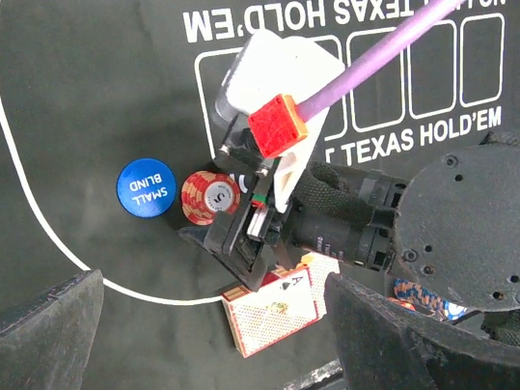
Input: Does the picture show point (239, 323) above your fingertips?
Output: No.
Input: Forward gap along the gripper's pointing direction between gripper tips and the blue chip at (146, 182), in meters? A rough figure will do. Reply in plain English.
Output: Looking down the gripper's axis, the fingertips are behind the blue chip at (146, 182) by 0.15 meters.
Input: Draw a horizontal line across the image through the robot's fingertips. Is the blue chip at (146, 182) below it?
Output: No.
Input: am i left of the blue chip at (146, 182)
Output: no
